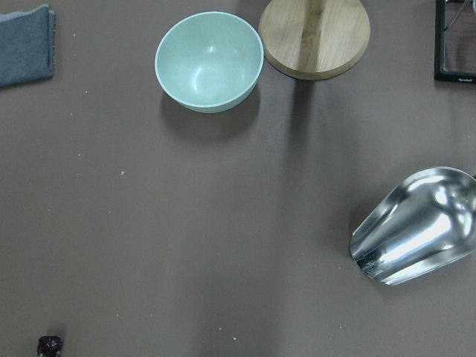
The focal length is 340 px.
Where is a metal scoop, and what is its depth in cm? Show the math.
Location: (420, 230)
Endpoints: (399, 184), (435, 269)
Apparent size = √((435 − 399)² + (269 − 184)²) = 92 px
Physical size ≈ 9.4 cm
Depth = focal length × physical size ÷ apparent size = 340 × 9.4 ÷ 92 = 34.7 cm
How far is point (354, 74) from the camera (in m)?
0.452
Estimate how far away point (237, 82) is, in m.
0.455
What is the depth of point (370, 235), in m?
0.376
